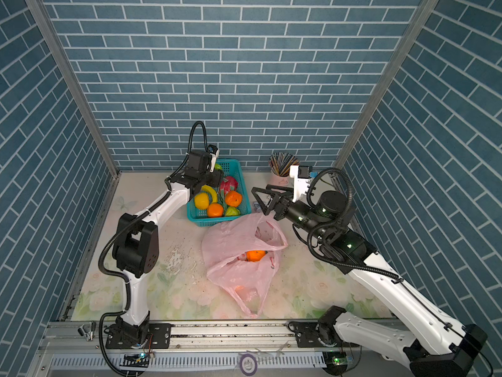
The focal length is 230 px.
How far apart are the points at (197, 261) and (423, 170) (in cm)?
83.4
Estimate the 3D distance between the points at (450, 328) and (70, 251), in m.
1.090
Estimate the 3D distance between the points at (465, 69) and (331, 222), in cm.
58.9
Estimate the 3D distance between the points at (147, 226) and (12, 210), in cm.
42.2
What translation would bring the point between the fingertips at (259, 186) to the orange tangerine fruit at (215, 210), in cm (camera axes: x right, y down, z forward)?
-12.7, 9.8, 39.6
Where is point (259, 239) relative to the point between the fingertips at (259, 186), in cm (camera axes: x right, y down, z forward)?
1.5, 16.6, 9.7
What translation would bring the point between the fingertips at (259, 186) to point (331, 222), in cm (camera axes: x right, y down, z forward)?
12.3, 8.0, -15.0
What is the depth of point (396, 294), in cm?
43.2
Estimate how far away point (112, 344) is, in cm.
73.6
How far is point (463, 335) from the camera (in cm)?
39.4
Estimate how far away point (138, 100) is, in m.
0.964
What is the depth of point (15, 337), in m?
0.646
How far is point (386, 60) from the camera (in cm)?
84.7
